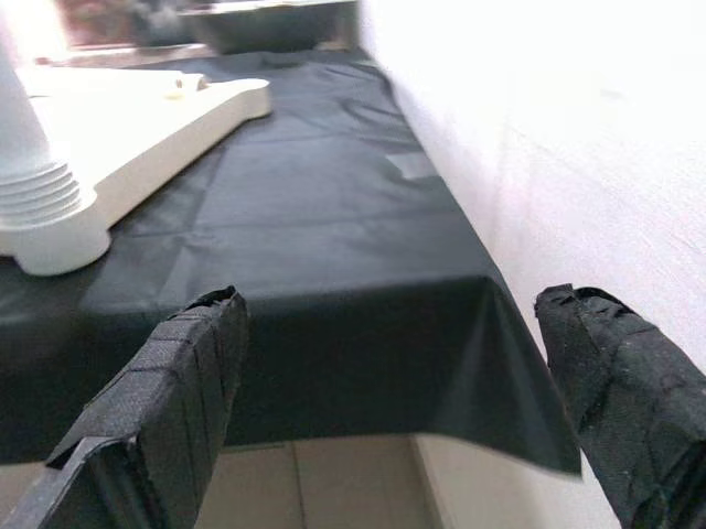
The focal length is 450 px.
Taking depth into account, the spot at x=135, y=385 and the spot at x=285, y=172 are 359 mm apart.
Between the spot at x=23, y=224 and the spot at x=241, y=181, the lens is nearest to the spot at x=23, y=224.
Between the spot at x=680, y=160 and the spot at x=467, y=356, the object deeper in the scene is the spot at x=467, y=356.
